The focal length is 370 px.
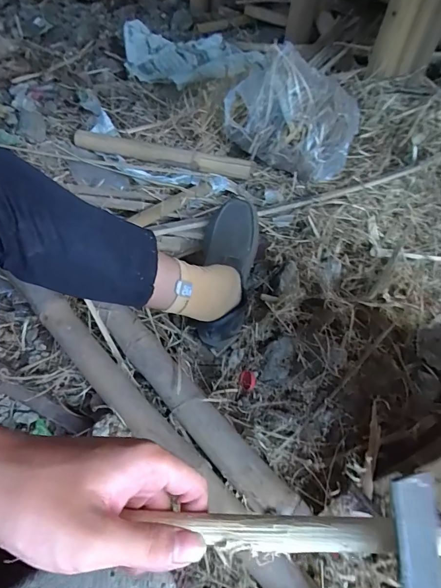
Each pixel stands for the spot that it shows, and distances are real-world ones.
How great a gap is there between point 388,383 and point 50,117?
3.398ft

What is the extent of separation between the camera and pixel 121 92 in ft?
3.69

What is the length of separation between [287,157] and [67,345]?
0.62m

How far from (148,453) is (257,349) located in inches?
17.64

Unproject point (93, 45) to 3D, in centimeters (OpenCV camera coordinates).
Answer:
(-44.4, -86.6, 125.4)

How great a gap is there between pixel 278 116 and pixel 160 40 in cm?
69.2

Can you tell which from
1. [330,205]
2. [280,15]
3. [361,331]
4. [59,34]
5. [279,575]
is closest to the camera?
[279,575]

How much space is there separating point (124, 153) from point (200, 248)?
1.225 ft

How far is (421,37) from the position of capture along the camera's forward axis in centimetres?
107.8

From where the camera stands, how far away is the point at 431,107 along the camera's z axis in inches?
36.55

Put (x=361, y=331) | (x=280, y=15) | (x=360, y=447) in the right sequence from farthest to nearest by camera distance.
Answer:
(x=280, y=15), (x=361, y=331), (x=360, y=447)

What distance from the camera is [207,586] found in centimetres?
45.0

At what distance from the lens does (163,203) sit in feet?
2.51

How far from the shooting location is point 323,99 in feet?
2.68

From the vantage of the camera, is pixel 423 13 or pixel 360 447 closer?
pixel 360 447

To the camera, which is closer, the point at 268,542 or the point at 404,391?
the point at 268,542

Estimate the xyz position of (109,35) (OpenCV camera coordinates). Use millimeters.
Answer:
(-409, -951, 1324)

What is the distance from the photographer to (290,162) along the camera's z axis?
0.86 meters

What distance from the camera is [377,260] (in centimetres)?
76.7

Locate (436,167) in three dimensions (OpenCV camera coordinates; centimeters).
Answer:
(51.8, -30.4, 90.2)

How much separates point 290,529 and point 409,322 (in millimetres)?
552

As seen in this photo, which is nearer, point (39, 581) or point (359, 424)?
point (39, 581)

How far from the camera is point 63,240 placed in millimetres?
435
